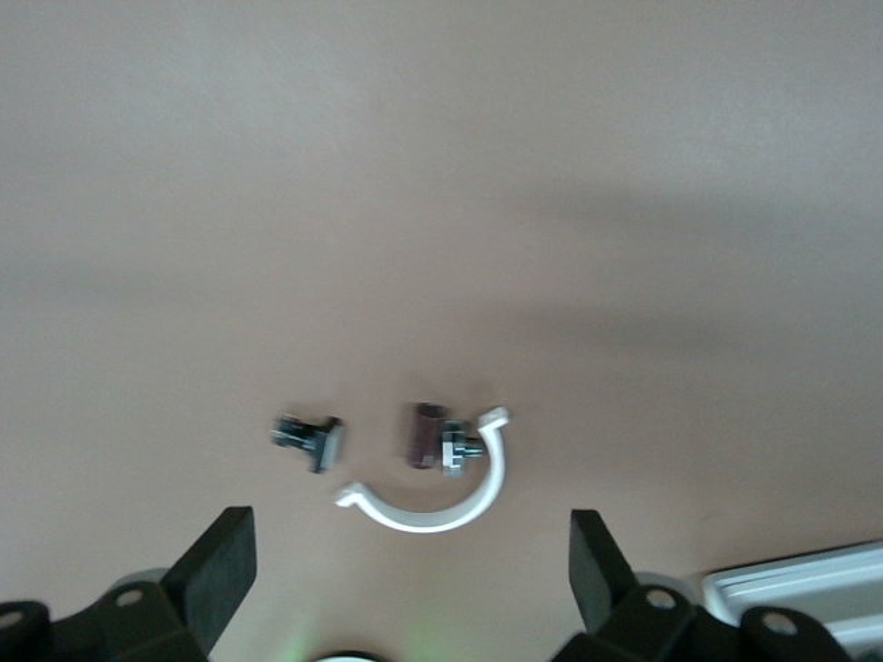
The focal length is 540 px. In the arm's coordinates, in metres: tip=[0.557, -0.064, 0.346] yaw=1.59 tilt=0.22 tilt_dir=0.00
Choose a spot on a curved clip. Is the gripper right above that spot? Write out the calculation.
Curved clip: at (353, 495)
Spot straight below the gripper: (436, 287)
Gap right in the picture ~ -0.091 m
Gap up in the picture ~ -0.219 m
Picture right, in the arm's axes = (cos(yaw), sin(yaw)) = (cos(1.59), sin(1.59)) = (-0.019, 1.000)
Picture up, in the arm's axes = (-sin(yaw), cos(yaw)) = (-1.000, -0.019)
Move = gap right * picture right + gap up * picture up = -0.091 * (-0.019, 1.000) + (-0.219) * (-1.000, -0.019) = (0.221, -0.087) m
Target = tip + move = (0.557, -0.064) + (0.221, -0.087) = (0.778, -0.151) m
Length of the move = sqrt(0.221**2 + (-0.087)**2) = 0.238 m
Lined up (within 0.02 m)? 0.238 >= 0.02, so no
